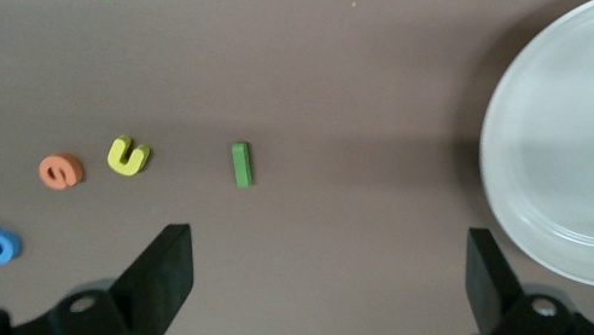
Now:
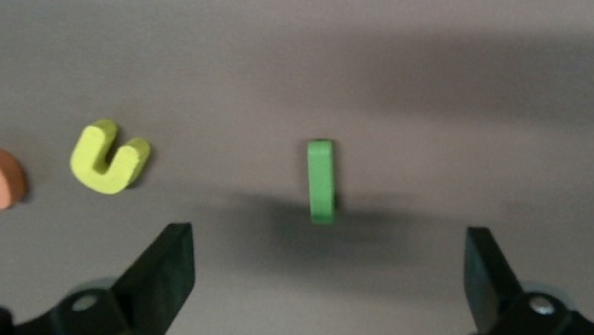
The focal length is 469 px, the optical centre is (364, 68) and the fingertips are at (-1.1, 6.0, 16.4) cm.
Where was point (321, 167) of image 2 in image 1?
[240, 157]
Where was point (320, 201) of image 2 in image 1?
[241, 176]
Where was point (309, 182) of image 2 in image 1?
[234, 165]
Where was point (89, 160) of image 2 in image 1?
[117, 157]
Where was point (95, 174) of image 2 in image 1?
[121, 164]
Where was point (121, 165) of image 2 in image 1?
[134, 159]
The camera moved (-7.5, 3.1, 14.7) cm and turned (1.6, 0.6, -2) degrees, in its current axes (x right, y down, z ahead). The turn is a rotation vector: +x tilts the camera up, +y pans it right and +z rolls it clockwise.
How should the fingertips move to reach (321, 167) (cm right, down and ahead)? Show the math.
Match in image 1: (240, 157)
Lens distortion: small
Corrected for the turn = (240, 157) rotated by (-1.6, -0.6, 2) degrees = (231, 166)
Shift in x = 231 - 321 = -90 px
Pixels from centre = 231 - 364 = -133 px
Depth = (focal length × move right - pixels from centre × move ahead) / shift = (469 × (-7.5) - (-133) × 14.7) / (-90) = (-3517.5 - (-1955.1)) / (-90) = -1562.4 / (-90) = 17.4 cm
Right of the camera = (x - centre x) × depth / focal length = (321 - 364) × 17.4 / 469 = -1.6 cm
Down from the camera = (y - centre y) × depth / focal length = (167 - 68) × 17.4 / 469 = 3.7 cm
From the fingertips = (right, down, depth) - fingertips = (-1.6, 3.7, 17.4) - (-1.1, 6.0, 16.4) = (-0.5, -2.3, 1.0) cm
Would closing now pinch that exact spot? no
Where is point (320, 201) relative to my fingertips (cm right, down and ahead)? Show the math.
Match in image 1: (241, 176)
Lens distortion: small
Corrected for the turn = (241, 176) rotated by (-1.6, -0.6, 2) degrees = (231, 186)
Shift in x = 231 - 320 = -89 px
Pixels from centre = 231 - 364 = -133 px
Depth = (focal length × move right - pixels from centre × move ahead) / shift = (469 × (-7.5) - (-133) × 14.7) / (-89) = (-3517.5 - (-1955.1)) / (-89) = -1562.4 / (-89) = 17.6 cm
Right of the camera = (x - centre x) × depth / focal length = (320 - 364) × 17.6 / 469 = -1.7 cm
Down from the camera = (y - centre y) × depth / focal length = (201 - 68) × 17.6 / 469 = 5.0 cm
From the fingertips = (right, down, depth) - fingertips = (-1.7, 5.0, 17.6) - (-1.1, 6.0, 16.4) = (-0.6, -1.0, 1.2) cm
Would closing now pinch that exact spot? maybe
